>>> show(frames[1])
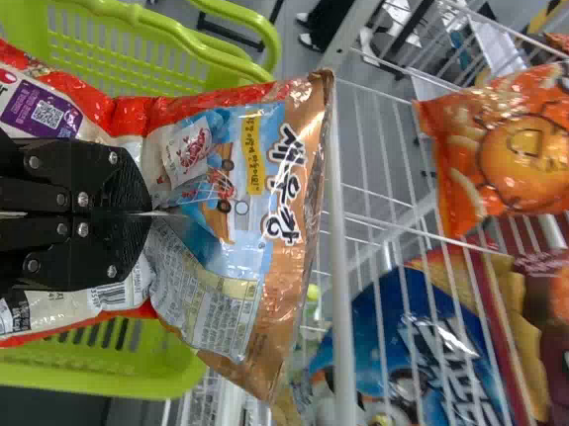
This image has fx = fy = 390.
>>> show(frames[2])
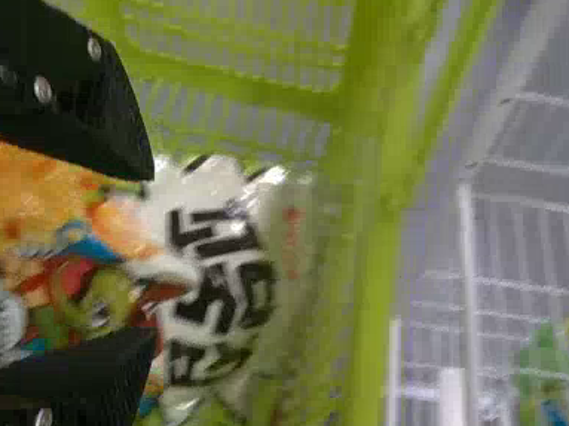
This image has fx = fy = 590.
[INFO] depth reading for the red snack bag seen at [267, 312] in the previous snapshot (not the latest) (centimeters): 16
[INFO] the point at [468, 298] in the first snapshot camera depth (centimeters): 33
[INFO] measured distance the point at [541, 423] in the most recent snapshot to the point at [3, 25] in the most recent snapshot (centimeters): 67
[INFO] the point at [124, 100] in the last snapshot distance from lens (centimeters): 14
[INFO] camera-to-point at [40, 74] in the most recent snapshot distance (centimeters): 11
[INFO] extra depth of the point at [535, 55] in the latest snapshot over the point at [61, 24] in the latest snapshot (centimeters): 28
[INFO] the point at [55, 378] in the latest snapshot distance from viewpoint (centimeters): 14
